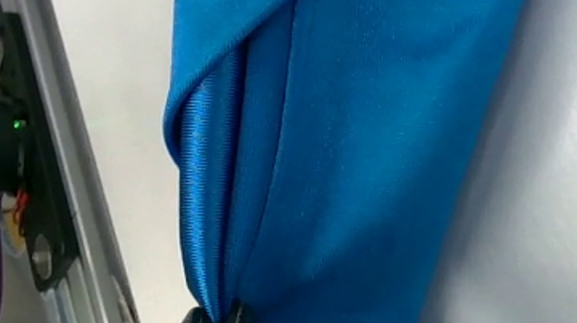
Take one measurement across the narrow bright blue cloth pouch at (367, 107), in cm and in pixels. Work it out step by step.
Actual span ≈ 6.9 cm
Opposite edges: (173, 42), (473, 144)
Apparent span = √((473 - 173)² + (144 - 42)²) = 317 px
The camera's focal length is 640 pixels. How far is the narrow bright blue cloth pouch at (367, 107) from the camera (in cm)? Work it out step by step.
Distance = focal length · actual span / apparent span = 640 · 6.9 / 317 = 13.9 cm
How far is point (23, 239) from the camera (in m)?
0.451
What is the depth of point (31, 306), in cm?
45.8
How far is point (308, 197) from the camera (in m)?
0.141
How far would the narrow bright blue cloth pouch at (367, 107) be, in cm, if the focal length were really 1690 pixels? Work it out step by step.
Distance = focal length · actual span / apparent span = 1690 · 6.9 / 317 = 36.8 cm
